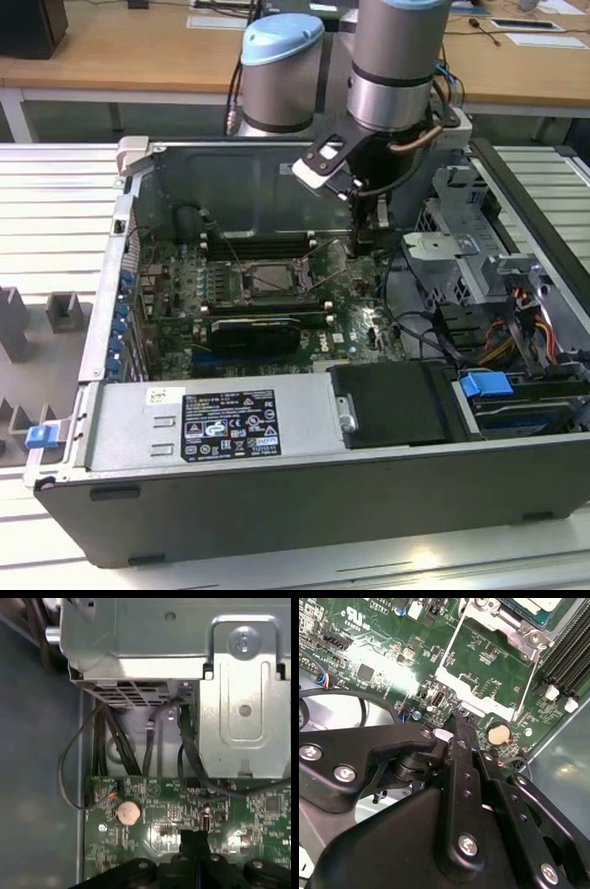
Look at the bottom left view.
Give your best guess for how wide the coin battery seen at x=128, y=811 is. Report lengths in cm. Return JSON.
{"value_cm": 2.0}
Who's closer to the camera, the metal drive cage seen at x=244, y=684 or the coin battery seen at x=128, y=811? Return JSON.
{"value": "metal drive cage"}
